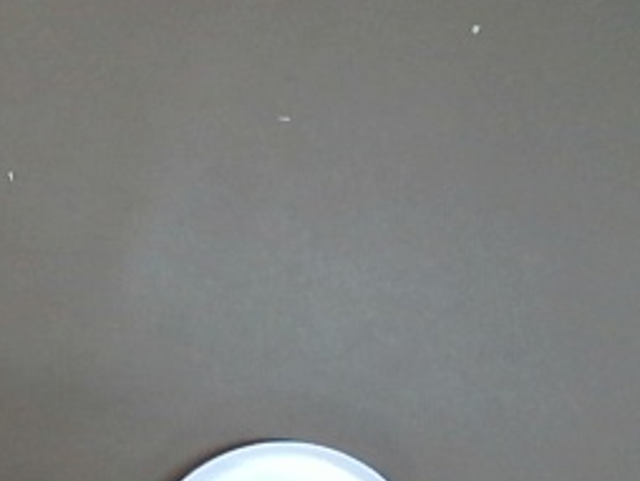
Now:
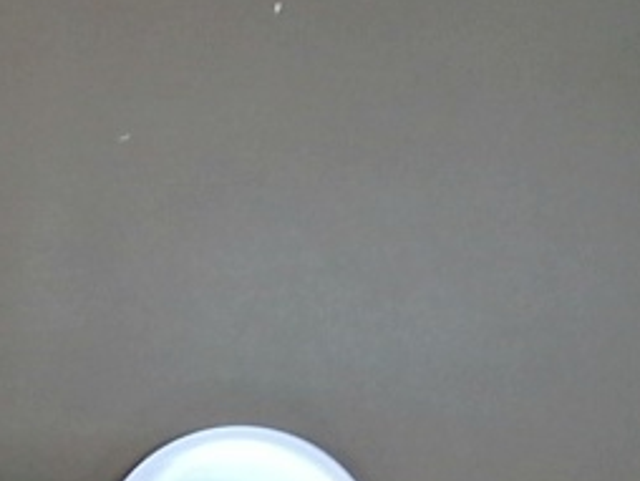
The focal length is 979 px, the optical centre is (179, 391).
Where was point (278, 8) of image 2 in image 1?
[476, 30]
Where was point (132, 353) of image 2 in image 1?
[232, 342]
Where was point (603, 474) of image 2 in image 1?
out of view
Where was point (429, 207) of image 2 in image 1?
[569, 275]
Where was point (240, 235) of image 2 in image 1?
[374, 251]
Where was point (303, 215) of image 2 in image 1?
[443, 248]
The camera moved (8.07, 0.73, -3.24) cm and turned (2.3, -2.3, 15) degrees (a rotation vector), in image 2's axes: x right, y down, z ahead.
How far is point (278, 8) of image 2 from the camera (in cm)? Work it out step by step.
In image 1: (476, 30)
Lens distortion: small
With the camera's turn undone = (476, 30) rotated by (-2.3, 2.3, -15) degrees = (415, 1)
Parallax in x = 415 − 278 = 137 px
Pixels from centre = 415 − 179 = 236 px
Depth = (focal length × move right − pixels from centre × move ahead) / parallax = (979 × 8.07 − 236 × (-3.24)) / 137 = (7900.53 − (-764.64)) / 137 = 8665.17 / 137 = 63.2 cm
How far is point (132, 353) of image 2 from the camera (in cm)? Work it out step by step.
In image 1: (232, 342)
Lens distortion: small
With the camera's turn undone = (232, 342) rotated by (-2.3, 2.3, -15) degrees = (262, 364)
Parallax in x = 262 − 132 = 130 px
Pixels from centre = 262 − 179 = 83 px
Depth = (focal length × move right − pixels from centre × move ahead) / parallax = (979 × 8.07 − 83 × (-3.24)) / 130 = (7900.53 − (-268.92)) / 130 = 8169.45 / 130 = 62.8 cm
